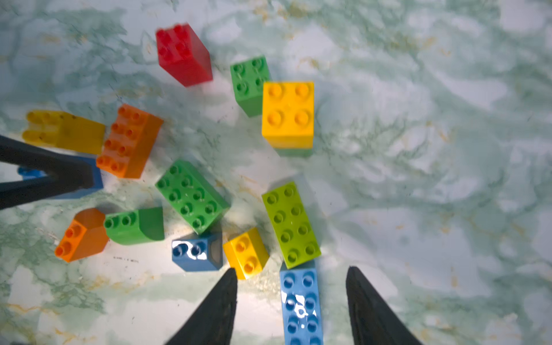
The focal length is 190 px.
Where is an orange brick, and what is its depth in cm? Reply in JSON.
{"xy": [129, 143], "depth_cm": 18.6}
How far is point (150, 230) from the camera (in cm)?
17.7
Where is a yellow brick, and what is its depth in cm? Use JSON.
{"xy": [288, 98], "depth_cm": 11.7}
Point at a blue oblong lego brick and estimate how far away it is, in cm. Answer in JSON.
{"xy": [302, 315], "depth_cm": 15.6}
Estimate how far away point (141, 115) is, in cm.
18.5
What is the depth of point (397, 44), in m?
0.195
